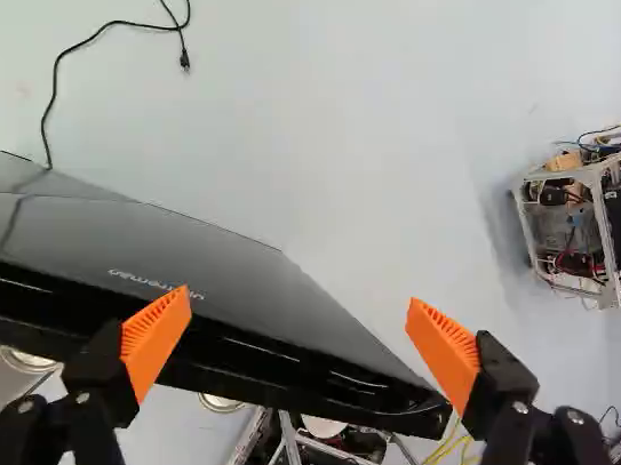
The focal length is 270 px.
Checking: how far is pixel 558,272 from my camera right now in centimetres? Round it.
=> 116 centimeters
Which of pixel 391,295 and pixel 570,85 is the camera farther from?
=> Pixel 570,85
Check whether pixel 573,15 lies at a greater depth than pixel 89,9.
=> Yep
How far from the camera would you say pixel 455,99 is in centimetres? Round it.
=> 115 centimeters
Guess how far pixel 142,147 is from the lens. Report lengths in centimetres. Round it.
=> 86 centimeters
